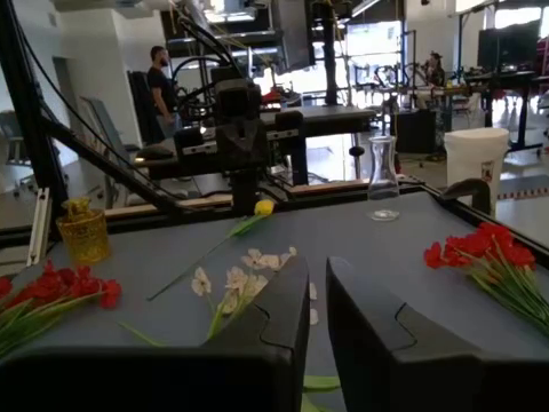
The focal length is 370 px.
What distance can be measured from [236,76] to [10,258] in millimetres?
579

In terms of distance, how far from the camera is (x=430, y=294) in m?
0.420

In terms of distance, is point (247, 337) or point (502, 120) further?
point (502, 120)

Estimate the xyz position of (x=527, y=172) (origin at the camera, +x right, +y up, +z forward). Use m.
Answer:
(2.544, 0.339, 3.633)

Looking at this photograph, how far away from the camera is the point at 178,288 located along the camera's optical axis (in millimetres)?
494

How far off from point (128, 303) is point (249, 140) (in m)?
0.264

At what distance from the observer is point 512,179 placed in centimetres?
349.3

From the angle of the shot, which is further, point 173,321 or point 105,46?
point 105,46

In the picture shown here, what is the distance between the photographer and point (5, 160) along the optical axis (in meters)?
4.907

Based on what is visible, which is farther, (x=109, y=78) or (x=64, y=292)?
(x=109, y=78)

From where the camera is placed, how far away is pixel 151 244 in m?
0.660

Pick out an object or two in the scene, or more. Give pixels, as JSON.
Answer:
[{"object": "clear glass vase", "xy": [382, 177]}]

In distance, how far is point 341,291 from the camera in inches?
3.45

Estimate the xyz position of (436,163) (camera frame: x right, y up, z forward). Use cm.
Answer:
(190.9, 50.6, 431.9)

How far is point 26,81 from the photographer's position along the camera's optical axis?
0.640m

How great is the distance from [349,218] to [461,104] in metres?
4.966

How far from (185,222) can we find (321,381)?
0.504 meters

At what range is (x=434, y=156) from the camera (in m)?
4.633
